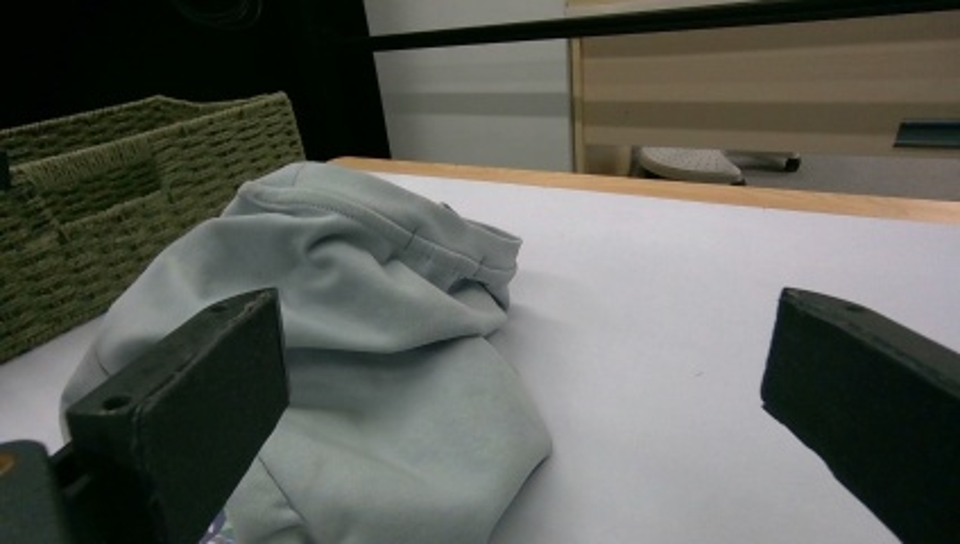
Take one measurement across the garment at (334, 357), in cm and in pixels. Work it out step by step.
Physical span ≈ 18.1 cm
Edges: (174, 245), (517, 486)
Span in pixels = √((517 - 174)² + (486 - 245)²) = 419 px
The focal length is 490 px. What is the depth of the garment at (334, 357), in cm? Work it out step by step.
Depth = focal length · physical span / span in pixels = 490 · 18.1 / 419 = 21.2 cm
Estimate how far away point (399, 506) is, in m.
0.18
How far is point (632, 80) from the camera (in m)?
1.42
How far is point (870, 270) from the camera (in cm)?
31.2
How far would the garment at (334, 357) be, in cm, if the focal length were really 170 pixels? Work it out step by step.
Depth = focal length · physical span / span in pixels = 170 · 18.1 / 419 = 7.3 cm
